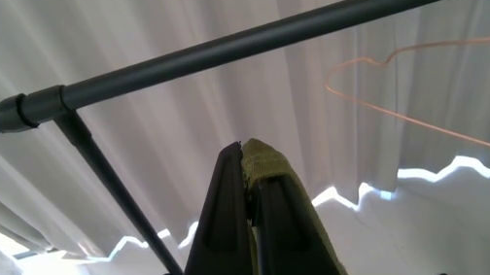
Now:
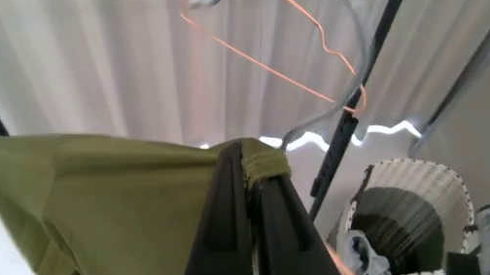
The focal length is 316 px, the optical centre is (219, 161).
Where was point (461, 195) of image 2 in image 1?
out of view
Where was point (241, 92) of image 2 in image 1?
[373, 128]
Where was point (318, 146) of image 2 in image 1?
[477, 172]
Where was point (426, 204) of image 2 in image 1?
out of view
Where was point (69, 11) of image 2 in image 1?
[189, 83]
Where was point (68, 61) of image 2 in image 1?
[190, 129]
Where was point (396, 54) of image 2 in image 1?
out of view
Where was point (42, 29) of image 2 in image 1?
[165, 105]
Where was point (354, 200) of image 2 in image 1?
out of view
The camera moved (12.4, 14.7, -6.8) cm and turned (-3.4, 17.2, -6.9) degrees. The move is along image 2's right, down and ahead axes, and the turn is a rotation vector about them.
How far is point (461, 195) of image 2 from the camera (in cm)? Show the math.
In image 1: out of view, so can't triangulate
Depth ≈ 96.6 cm
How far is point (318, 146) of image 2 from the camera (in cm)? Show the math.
In image 1: (477, 172)
Lens distortion: small
Without the rotation = (477, 172) rotated by (3.4, -17.2, 6.9) degrees = (345, 174)
Shift in y = 174 - 146 = 28 px
Pixels from centre = 174 - 161 = 13 px
Depth = (focal length × move down - pixels from centre × move ahead) / shift = (316 × 14.7 - 13 × (-6.8)) / 28 = (4645.2 - (-88.4)) / 28 = 4733.6 / 28 = 169.1 cm
